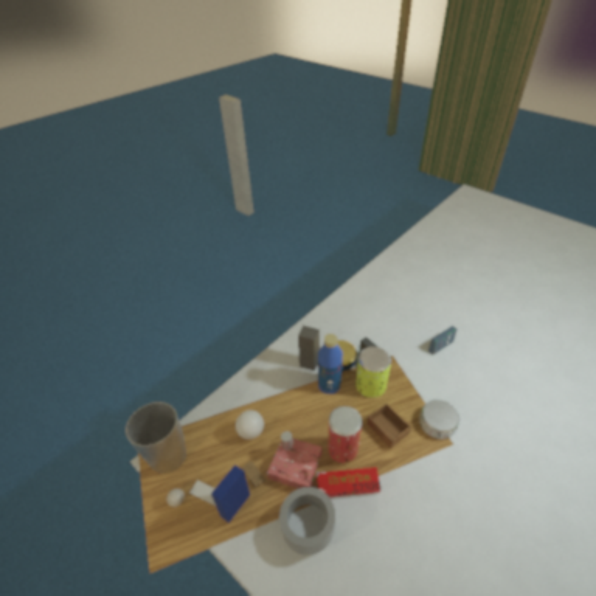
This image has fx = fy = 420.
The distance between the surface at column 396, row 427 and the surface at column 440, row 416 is 0.100 m.
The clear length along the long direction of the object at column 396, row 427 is 0.073 m.
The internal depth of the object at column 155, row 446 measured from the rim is 0.129 m.
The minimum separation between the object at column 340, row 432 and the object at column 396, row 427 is 0.051 m.
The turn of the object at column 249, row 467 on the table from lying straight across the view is 51°.
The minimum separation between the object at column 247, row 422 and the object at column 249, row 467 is 0.044 m.
